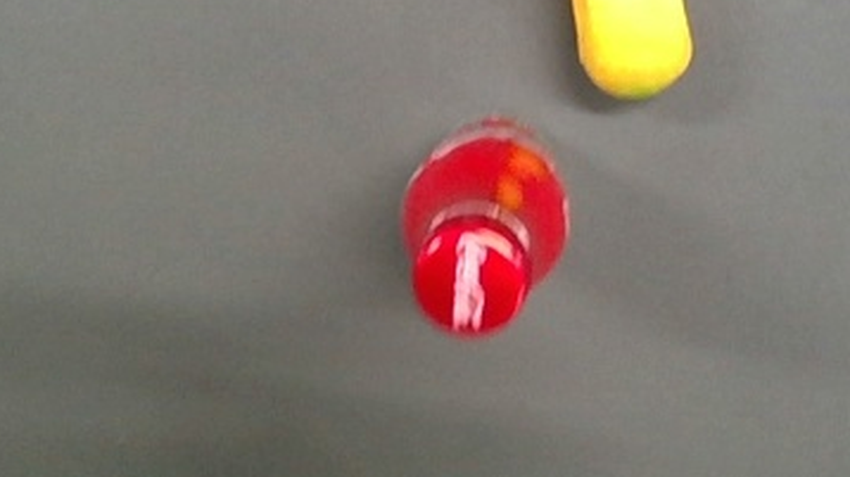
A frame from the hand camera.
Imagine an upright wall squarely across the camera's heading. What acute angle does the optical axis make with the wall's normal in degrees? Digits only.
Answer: 77
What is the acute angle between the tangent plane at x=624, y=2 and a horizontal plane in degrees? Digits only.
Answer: 5
